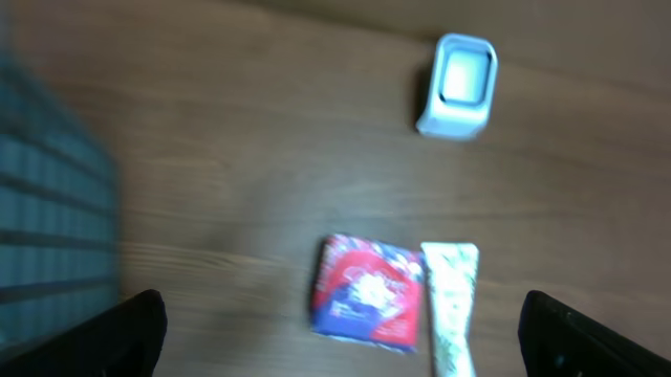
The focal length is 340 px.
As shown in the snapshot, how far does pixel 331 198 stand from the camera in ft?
1.602

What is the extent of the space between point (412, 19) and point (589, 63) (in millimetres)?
349

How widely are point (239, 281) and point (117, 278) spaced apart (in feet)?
0.467

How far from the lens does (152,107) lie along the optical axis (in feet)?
1.543

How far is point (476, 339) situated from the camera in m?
0.483

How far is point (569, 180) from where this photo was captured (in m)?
0.565

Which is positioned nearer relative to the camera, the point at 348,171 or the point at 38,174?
the point at 38,174

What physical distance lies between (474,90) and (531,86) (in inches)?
7.24

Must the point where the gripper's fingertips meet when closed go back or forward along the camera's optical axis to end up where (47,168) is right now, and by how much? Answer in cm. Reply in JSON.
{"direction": "forward", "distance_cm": 16.6}

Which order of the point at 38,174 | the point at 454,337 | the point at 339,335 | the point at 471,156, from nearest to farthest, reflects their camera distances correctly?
the point at 38,174
the point at 339,335
the point at 454,337
the point at 471,156

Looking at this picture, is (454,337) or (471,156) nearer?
(454,337)

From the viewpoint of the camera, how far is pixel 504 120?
566 mm

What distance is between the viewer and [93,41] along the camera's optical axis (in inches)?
18.67

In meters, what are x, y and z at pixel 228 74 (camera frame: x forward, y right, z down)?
(0.499, -0.160, -0.169)

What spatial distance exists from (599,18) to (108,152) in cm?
88.1

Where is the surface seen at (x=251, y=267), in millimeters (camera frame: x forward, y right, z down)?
(450, -114, 103)

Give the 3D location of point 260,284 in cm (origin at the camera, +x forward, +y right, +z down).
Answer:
(44.8, -10.1, 12.5)

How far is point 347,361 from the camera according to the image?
44.7cm

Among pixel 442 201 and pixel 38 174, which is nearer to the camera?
pixel 38 174

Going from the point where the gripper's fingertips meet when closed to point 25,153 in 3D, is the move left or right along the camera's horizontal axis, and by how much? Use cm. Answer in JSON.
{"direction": "left", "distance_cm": 21.4}

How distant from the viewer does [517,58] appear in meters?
0.598

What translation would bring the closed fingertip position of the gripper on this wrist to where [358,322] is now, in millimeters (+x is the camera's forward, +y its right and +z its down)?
(306, 26, 123)

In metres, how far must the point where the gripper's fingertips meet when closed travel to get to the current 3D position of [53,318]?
0.273

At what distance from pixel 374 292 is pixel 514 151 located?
34.4 cm

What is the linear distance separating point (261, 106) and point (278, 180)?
0.375 ft

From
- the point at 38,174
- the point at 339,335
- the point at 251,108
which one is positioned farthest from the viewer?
the point at 251,108

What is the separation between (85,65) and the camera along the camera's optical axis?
465mm
